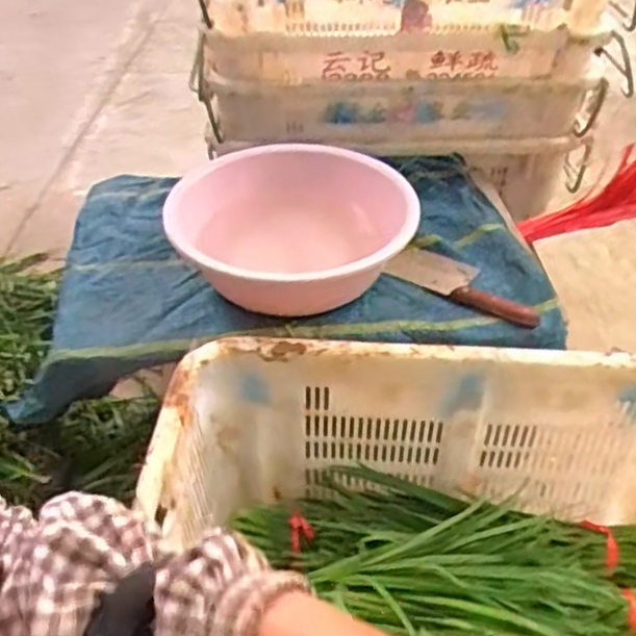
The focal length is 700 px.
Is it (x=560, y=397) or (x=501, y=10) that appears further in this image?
(x=501, y=10)

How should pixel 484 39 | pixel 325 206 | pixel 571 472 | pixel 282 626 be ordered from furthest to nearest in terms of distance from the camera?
pixel 484 39 > pixel 325 206 > pixel 571 472 > pixel 282 626

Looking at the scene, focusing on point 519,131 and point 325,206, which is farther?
point 519,131

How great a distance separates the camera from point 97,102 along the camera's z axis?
6.754 ft

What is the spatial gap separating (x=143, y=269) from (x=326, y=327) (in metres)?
0.291

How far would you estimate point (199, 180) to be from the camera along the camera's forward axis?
100.6 cm

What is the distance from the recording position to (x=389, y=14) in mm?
1079

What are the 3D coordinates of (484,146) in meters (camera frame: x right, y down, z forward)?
(0.291, -0.300, 1.218)

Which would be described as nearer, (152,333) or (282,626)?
(282,626)

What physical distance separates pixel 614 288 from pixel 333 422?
0.860m

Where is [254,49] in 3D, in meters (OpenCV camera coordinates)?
(-0.100, -0.421, 1.092)

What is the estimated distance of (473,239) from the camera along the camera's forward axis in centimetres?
106.2

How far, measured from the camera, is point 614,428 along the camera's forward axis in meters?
0.846

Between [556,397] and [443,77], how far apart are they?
0.583 m

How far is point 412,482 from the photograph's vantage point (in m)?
0.934

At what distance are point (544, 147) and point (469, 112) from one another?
15.5 centimetres

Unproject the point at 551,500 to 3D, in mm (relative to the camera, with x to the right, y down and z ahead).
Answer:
(309, 241, 932)

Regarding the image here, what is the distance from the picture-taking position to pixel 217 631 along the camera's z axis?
0.289 metres

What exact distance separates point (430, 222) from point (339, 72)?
0.284 metres

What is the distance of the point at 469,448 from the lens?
0.889 metres

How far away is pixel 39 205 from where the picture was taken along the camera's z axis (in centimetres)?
157.1

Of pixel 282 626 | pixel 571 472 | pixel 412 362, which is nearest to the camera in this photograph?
pixel 282 626

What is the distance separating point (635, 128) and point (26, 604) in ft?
7.129
